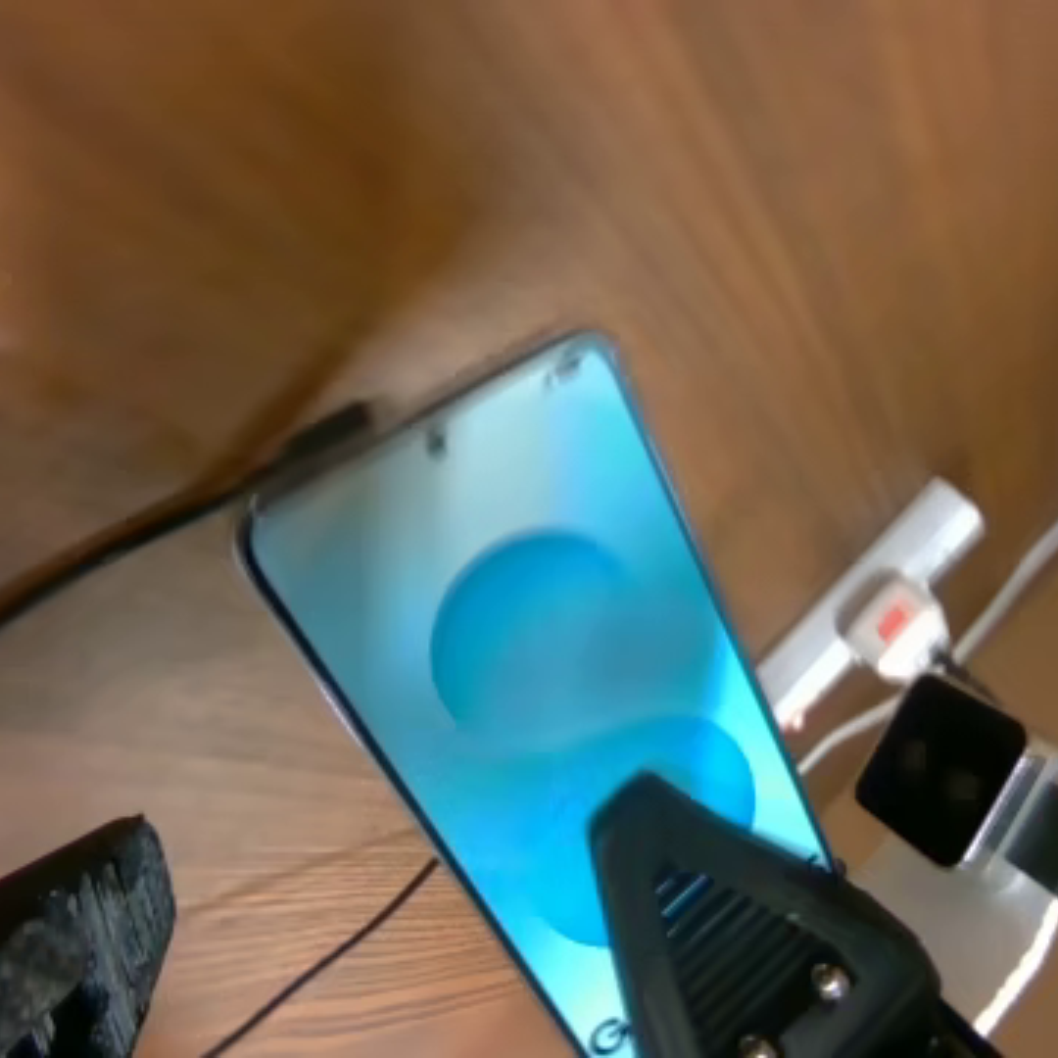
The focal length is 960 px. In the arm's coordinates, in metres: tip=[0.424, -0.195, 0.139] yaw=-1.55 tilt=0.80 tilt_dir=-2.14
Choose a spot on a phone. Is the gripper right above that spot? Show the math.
Phone: pixel (477, 571)
Where the gripper would land: (102, 229)
Gap right in the image ≈ 0.019 m
Gap up in the image ≈ -0.032 m
Image right, in the arm's axes = (cos(yaw), sin(yaw)) = (cos(-1.55), sin(-1.55)) = (0.021, -1.000)
Image up, in the arm's axes = (-sin(yaw), cos(yaw)) = (1.000, 0.021)
Move = gap right × image right + gap up × image up = 0.019 × (0.021, -1.000) + (-0.032) × (1.000, 0.021) = (-0.032, -0.020) m
Target = tip + move = (0.424, -0.195) + (-0.032, -0.020) = (0.392, -0.215) m
Distance to move = √((-0.032)² + (-0.020)²) = 0.038 m
Lined up (within 0.02 m)? 0.038 ≥ 0.02, so no
